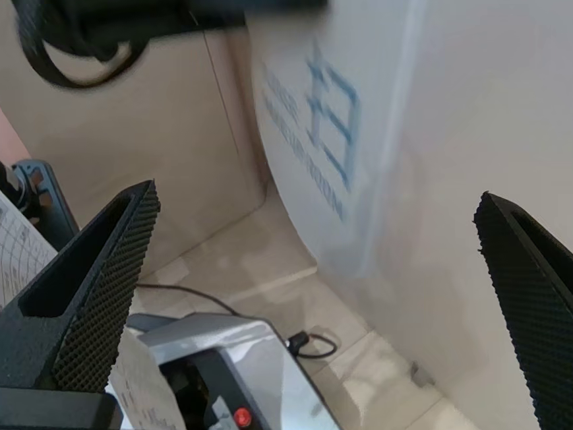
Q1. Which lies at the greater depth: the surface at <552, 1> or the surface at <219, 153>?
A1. The surface at <219, 153> is further away.

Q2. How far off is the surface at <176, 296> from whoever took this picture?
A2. Roughly 105.9 centimeters.

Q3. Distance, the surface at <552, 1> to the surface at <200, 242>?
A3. The distance is about 97.5 centimeters.

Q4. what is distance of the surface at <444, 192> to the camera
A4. Close to 48.5 centimeters.

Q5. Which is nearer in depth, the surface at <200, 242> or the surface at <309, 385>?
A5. The closer one is the surface at <309, 385>.

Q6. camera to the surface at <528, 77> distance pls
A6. Maybe 32.0 centimeters.

